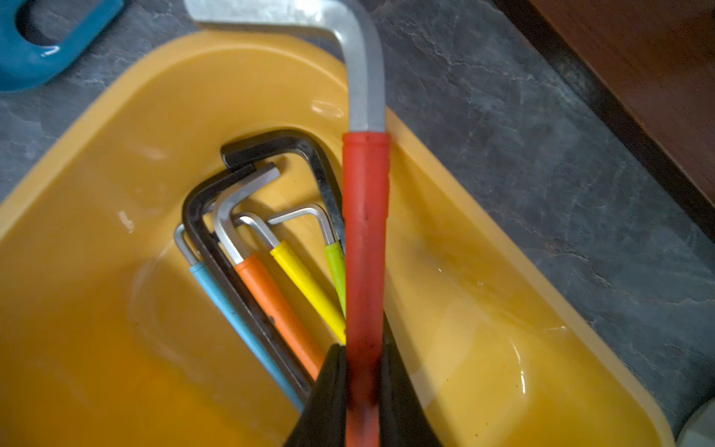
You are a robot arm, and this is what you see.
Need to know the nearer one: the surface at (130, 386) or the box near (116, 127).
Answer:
the box near (116, 127)
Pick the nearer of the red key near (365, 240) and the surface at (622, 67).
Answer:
the red key near (365, 240)
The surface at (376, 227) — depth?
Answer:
6.8 centimetres
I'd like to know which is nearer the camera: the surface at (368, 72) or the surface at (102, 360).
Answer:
the surface at (368, 72)
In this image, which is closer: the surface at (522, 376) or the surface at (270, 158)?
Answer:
the surface at (270, 158)
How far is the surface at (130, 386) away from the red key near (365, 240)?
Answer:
13.3 centimetres
